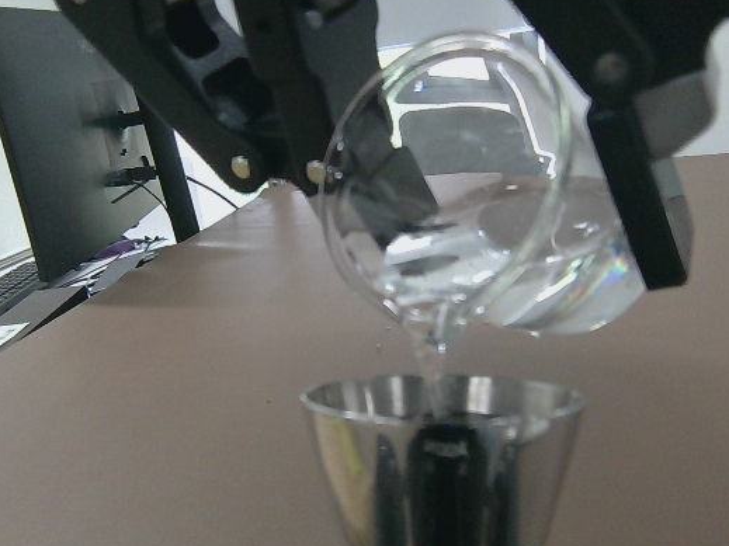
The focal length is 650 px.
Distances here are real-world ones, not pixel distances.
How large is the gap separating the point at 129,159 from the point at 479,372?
753mm

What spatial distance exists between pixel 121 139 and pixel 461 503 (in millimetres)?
1016

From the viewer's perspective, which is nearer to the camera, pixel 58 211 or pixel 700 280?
pixel 700 280

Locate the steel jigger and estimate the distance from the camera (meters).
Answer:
[440, 475], 0.116 meters

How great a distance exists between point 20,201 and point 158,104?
0.690 metres

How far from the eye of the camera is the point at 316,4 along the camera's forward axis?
0.430ft

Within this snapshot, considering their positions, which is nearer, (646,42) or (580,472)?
(646,42)

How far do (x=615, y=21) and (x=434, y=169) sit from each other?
0.164 feet

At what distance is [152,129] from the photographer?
38.86 inches

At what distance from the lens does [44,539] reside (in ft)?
1.296

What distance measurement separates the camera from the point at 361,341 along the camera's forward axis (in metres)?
0.590

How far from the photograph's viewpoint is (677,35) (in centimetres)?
10.4

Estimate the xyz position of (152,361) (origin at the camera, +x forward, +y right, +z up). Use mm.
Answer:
(617, -199, -83)

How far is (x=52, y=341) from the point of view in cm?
70.0

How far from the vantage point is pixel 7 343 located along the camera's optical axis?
80.6 centimetres

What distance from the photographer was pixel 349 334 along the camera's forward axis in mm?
607

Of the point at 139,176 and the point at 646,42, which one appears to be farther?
the point at 139,176

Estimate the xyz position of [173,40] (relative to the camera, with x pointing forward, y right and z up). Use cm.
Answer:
(15.5, -4.5, 5.5)

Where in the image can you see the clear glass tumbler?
[489,216]
